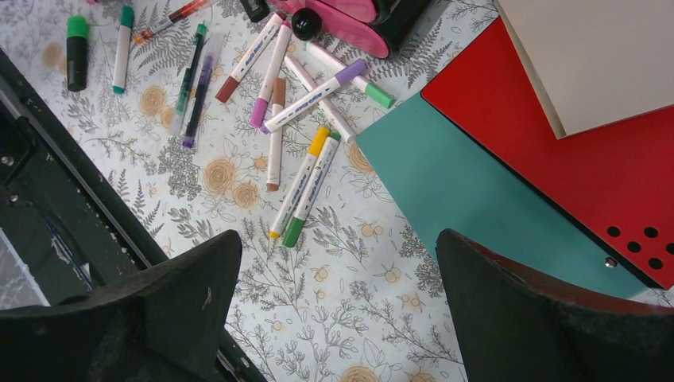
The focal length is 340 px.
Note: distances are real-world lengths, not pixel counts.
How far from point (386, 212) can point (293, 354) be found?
163 mm

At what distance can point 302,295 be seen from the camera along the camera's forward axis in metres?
0.34

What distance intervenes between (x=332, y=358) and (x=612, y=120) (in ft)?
0.97

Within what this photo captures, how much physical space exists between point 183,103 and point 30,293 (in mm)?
313

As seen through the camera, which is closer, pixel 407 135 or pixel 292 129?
pixel 407 135

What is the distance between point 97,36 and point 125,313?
0.56m

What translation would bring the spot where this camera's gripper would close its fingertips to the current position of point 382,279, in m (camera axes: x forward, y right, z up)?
(0.168, 0.040, -0.060)

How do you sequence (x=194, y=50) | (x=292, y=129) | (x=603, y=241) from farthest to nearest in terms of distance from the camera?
1. (x=194, y=50)
2. (x=292, y=129)
3. (x=603, y=241)

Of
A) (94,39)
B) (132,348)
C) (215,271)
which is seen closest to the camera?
(132,348)

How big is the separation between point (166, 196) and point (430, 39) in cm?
33.7

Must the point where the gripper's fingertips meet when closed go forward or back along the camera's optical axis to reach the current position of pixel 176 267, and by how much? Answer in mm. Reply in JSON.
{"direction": "back", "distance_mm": 50}

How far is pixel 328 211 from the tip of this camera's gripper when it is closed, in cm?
19.3

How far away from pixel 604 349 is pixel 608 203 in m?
0.25

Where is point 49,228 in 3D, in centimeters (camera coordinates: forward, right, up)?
(44.0, -37.6, -4.4)

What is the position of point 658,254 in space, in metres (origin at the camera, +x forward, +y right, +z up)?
(0.230, 0.215, -0.040)

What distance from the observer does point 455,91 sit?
31.4cm

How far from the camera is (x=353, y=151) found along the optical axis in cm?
34.4

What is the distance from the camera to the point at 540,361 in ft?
0.24

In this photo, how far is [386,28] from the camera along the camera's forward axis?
0.29 metres

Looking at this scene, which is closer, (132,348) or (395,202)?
(132,348)

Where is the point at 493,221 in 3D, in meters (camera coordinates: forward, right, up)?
(0.290, 0.129, -0.023)

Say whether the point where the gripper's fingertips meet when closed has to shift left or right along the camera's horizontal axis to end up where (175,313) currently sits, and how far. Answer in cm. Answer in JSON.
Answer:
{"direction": "left", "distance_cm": 4.3}

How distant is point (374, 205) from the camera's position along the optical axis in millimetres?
330

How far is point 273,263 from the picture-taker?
350mm

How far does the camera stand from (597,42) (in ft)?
0.86

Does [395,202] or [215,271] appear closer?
[215,271]

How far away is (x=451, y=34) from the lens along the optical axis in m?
0.34
